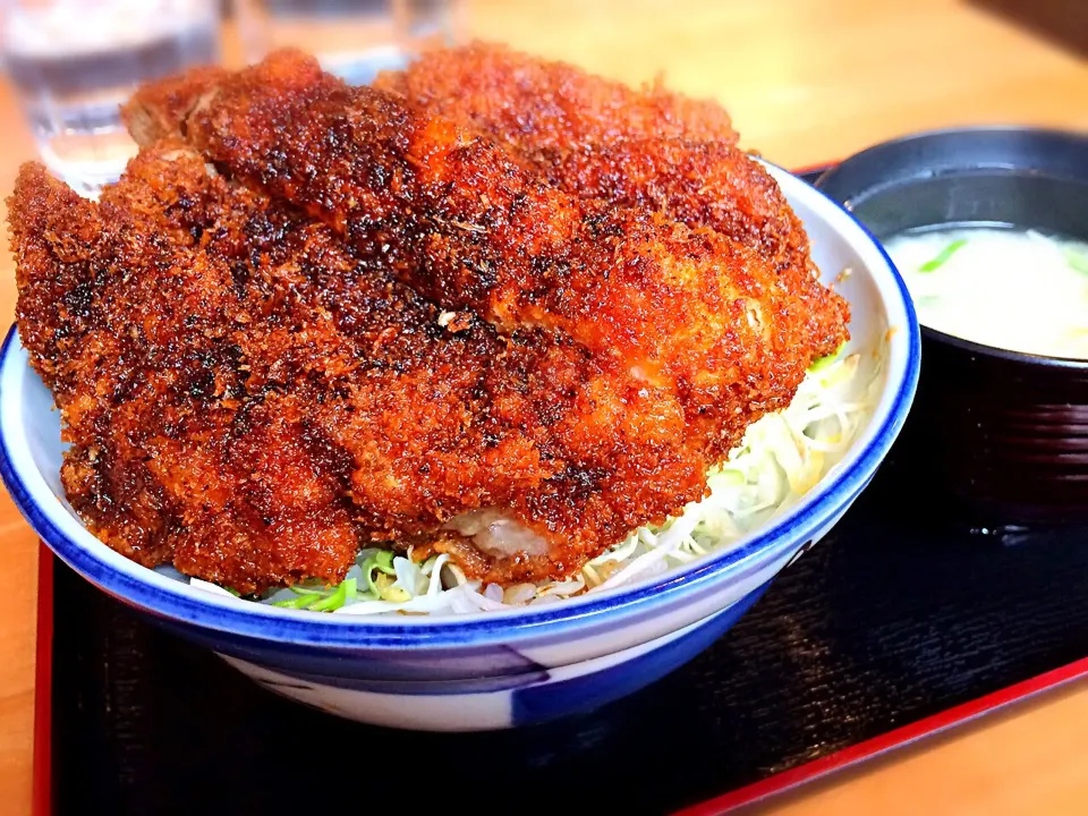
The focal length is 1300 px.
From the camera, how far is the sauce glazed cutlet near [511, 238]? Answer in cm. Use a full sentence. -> From where the picture was taken, the sauce glazed cutlet near [511, 238] is about 24.0 cm away.
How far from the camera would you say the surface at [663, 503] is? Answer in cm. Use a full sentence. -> The distance between the lens and the surface at [663, 503] is 23.1 cm.
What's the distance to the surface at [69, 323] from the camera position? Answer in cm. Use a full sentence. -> In camera coordinates, the surface at [69, 323] has a depth of 24.3 cm.
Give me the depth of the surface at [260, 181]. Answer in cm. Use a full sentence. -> Measured from the camera, the surface at [260, 181] is 25.1 cm away.
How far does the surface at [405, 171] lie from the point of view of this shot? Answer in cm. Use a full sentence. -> From the lens, the surface at [405, 171] is about 24.5 cm away.
